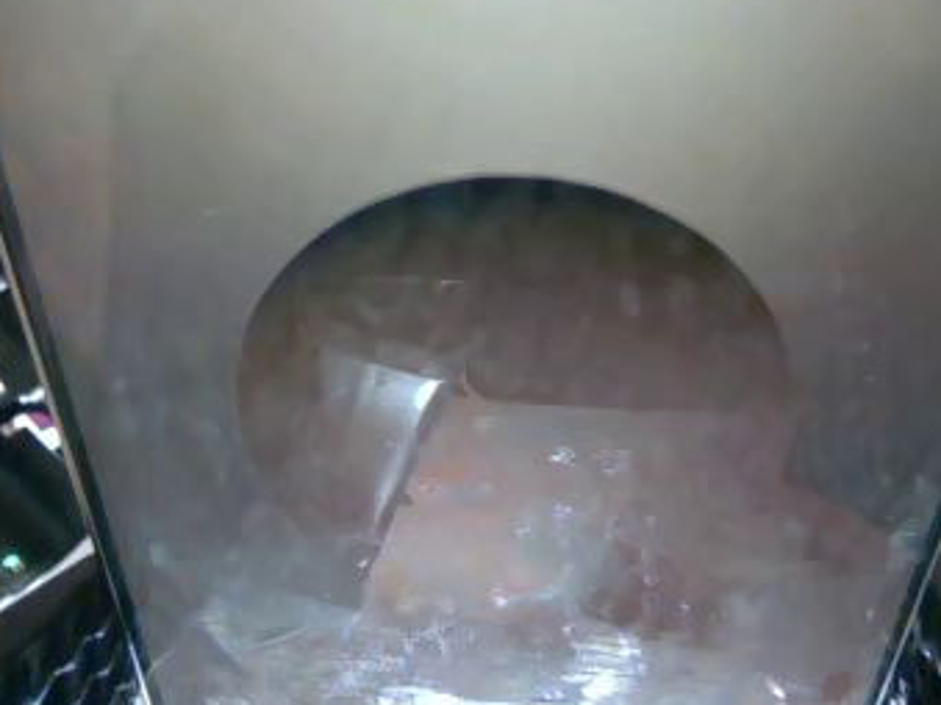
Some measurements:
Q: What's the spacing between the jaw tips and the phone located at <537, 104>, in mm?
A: ~55 mm.
